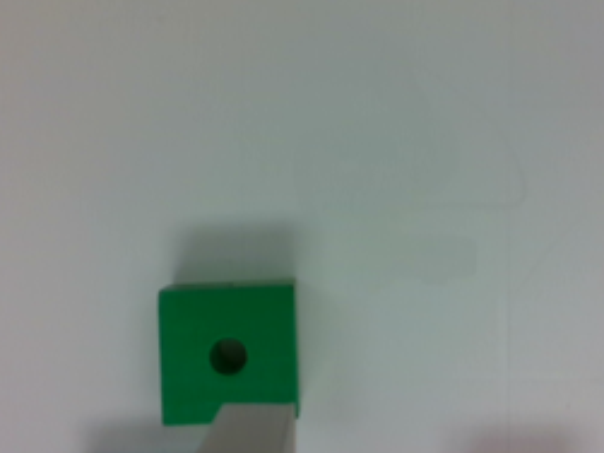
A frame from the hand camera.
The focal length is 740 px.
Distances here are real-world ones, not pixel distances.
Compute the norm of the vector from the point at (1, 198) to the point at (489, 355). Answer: They're about 9.5 inches apart.
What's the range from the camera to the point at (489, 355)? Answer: Approximately 13.7 inches.
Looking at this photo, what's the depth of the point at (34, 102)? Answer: Somewhere near 13.8 inches.
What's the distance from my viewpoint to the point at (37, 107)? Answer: 13.8 inches or so.
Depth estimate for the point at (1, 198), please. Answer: 13.9 inches, roughly.
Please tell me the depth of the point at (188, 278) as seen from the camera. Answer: 13.9 inches from the camera.
